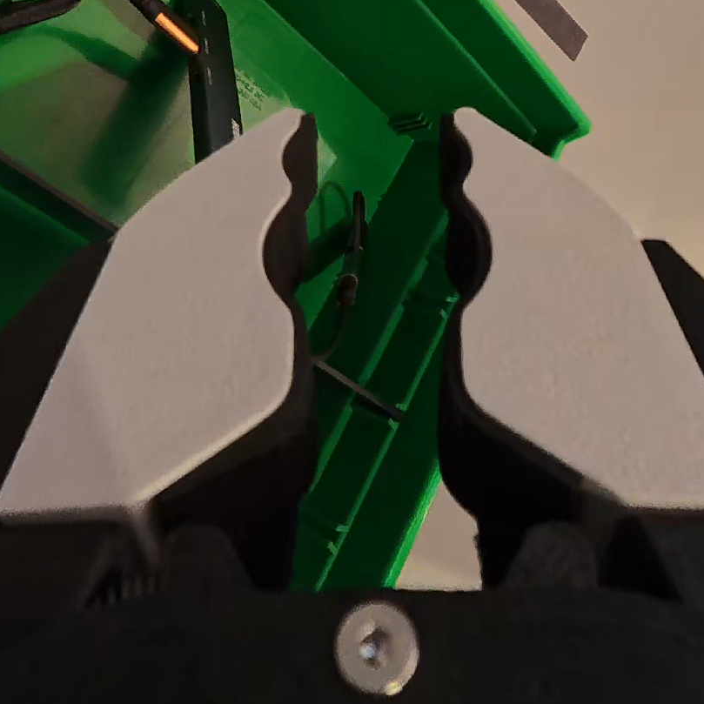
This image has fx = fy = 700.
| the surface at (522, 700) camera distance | 55 mm |
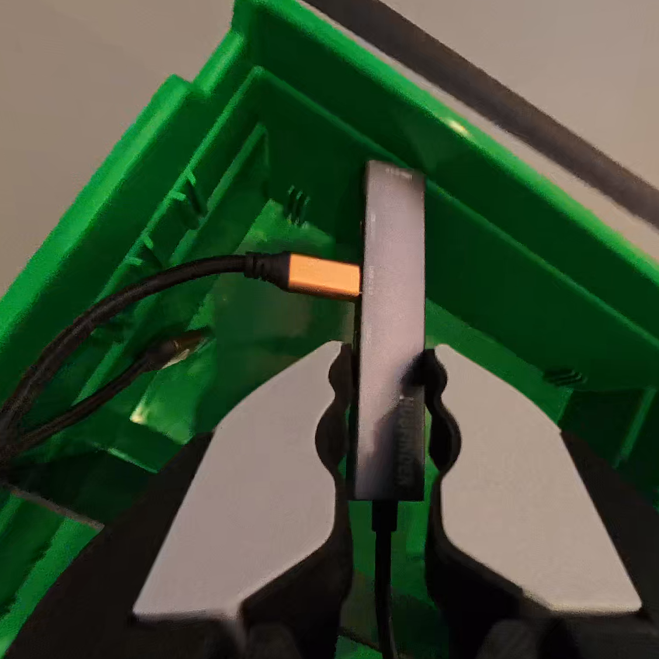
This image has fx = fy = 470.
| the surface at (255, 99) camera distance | 167 mm |
